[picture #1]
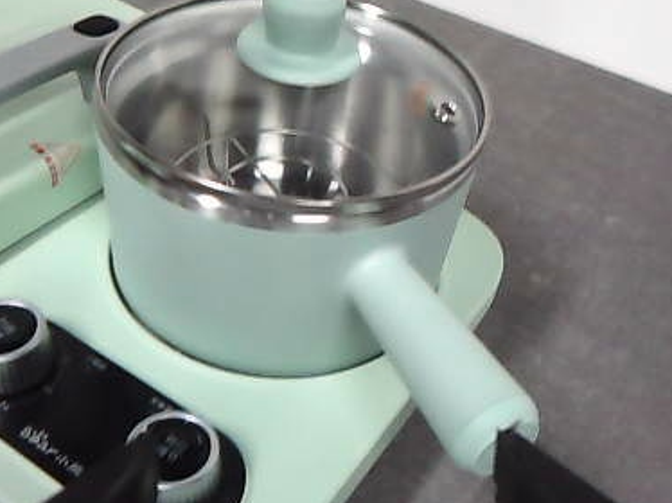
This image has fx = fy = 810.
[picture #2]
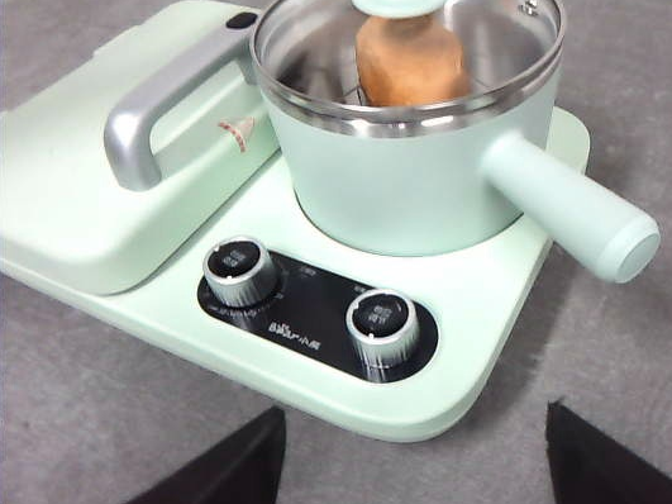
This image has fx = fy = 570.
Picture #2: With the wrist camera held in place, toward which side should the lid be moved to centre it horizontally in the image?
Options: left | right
left

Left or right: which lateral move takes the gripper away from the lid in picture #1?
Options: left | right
right

